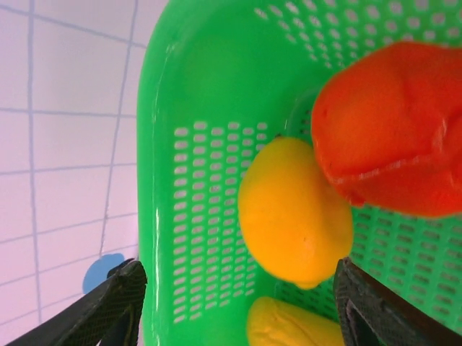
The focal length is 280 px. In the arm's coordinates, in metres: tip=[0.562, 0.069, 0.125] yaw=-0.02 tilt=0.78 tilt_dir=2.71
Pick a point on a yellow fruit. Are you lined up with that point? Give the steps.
Yellow fruit: pixel (292, 217)
Going straight down, the gripper lands at: (316, 231)
Error right in the picture ≈ -0.010 m
Error up in the picture ≈ 0.006 m
Picture right, in the arm's axes = (cos(yaw), sin(yaw)) = (cos(-0.02), sin(-0.02)) = (1.000, -0.020)
Picture up, in the arm's axes = (-sin(yaw), cos(yaw)) = (0.020, 1.000)
Move = error right × picture right + error up × picture up = -0.010 × (1.000, -0.020) + 0.006 × (0.020, 1.000) = (-0.010, 0.006) m
New position = tip + move = (0.562, 0.069) + (-0.010, 0.006) = (0.552, 0.075) m
Length of the move = √((-0.010)² + 0.006²) = 0.012 m
Lined up (within 0.02 m)? 0.012 < 0.02, so yes
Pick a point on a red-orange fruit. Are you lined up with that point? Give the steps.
Red-orange fruit: pixel (393, 138)
Going straight down, the gripper lands at: (316, 231)
Error right in the picture ≈ 0.033 m
Error up in the picture ≈ 0.046 m
Picture right, in the arm's axes = (cos(yaw), sin(yaw)) = (cos(-0.02), sin(-0.02)) = (1.000, -0.020)
Picture up, in the arm's axes = (-sin(yaw), cos(yaw)) = (0.020, 1.000)
Move = error right × picture right + error up × picture up = 0.033 × (1.000, -0.020) + 0.046 × (0.020, 1.000) = (0.034, 0.045) m
New position = tip + move = (0.562, 0.069) + (0.034, 0.045) = (0.596, 0.114) m
Length of the move = √(0.034² + 0.045²) = 0.056 m
Lined up (within 0.02 m)? 0.056 ≥ 0.02, so no
